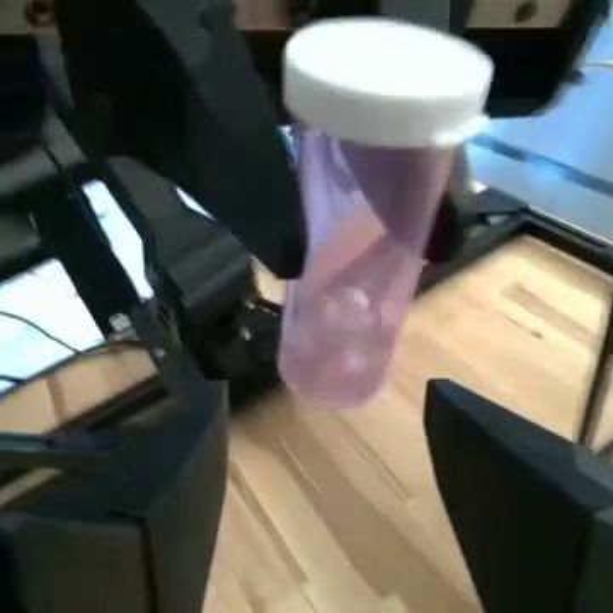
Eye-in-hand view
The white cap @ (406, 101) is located fifty-nine millimetres from the end effector's fingertips.
